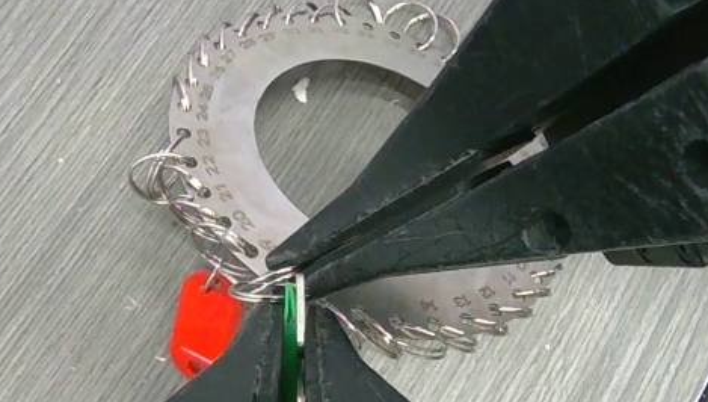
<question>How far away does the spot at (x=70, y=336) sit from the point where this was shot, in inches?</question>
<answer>I'd estimate 8.9 inches.</answer>
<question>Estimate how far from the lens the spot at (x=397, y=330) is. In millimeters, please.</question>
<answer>Roughly 201 millimeters.</answer>
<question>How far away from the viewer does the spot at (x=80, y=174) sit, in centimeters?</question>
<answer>I'd say 24.2 centimeters.</answer>
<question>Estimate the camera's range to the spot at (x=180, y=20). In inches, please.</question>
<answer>Its depth is about 10.3 inches.</answer>
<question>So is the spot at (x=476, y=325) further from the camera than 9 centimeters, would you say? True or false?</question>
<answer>true</answer>
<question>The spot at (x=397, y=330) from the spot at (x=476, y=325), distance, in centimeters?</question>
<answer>I'd say 2.5 centimeters.</answer>
